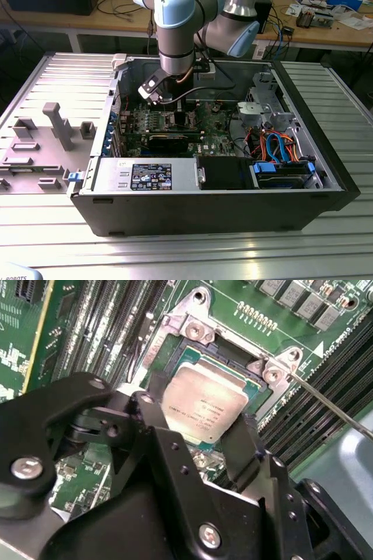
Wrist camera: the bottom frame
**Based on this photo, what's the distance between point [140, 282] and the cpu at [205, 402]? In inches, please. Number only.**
2.6

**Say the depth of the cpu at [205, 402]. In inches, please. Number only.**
5.7

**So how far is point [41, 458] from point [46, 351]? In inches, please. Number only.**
2.7

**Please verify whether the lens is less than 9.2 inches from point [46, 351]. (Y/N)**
Y

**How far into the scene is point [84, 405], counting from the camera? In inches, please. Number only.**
3.7

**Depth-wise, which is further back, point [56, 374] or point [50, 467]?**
point [56, 374]

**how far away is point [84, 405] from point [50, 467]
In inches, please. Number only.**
1.4

